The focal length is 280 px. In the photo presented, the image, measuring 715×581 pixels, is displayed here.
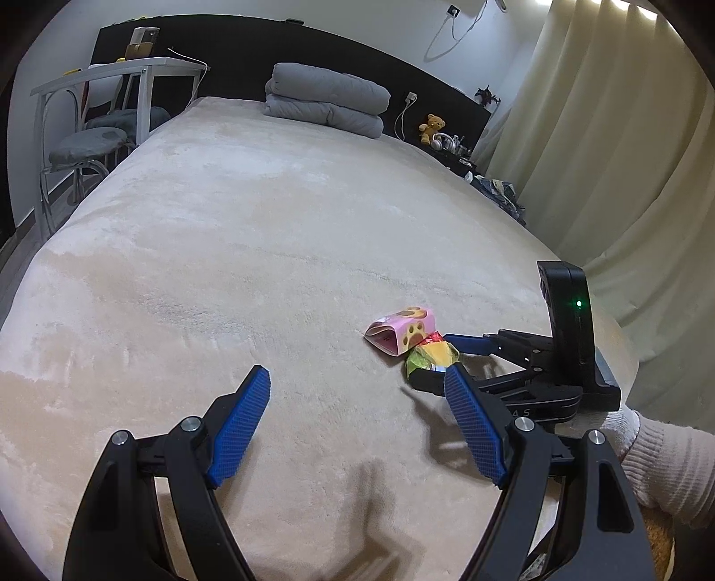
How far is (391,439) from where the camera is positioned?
18.1 cm

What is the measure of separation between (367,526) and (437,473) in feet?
0.228

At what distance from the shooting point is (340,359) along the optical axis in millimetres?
217

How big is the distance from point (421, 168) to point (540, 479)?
1.174 m

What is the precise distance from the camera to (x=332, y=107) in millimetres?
1106

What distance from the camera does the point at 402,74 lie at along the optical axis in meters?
1.402

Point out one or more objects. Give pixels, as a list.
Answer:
- white knit glove (620, 430)
- black headboard (223, 49)

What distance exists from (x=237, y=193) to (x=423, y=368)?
332mm

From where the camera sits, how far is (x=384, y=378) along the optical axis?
0.220 meters

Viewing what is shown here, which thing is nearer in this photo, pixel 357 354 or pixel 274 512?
pixel 274 512

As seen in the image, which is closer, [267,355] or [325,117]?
[267,355]

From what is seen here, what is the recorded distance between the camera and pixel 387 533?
0.416 feet

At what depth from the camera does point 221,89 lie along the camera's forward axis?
112.2cm

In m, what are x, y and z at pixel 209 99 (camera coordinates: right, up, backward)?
(-0.781, 1.042, -1.003)

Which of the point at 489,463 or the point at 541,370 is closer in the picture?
the point at 489,463

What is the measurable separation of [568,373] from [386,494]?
0.145 metres

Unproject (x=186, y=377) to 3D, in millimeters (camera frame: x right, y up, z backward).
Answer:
(-116, -53, -155)

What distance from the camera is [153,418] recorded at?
124 mm
